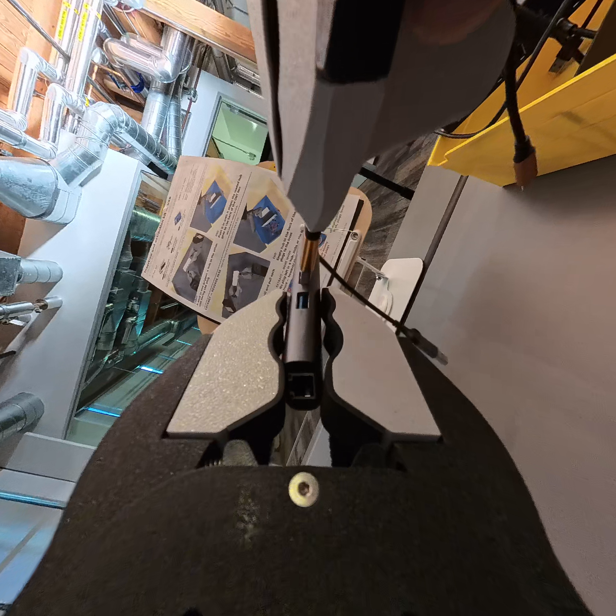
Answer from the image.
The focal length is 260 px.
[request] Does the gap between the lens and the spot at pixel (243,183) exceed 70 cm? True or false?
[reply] False.
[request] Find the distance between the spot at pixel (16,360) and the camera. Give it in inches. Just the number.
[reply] 97.9
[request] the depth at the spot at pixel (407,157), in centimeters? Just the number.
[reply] 274.6
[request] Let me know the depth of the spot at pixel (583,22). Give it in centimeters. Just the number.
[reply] 28.6
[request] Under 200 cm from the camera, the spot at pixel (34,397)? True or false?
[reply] False.
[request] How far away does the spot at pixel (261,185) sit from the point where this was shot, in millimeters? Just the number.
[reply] 449
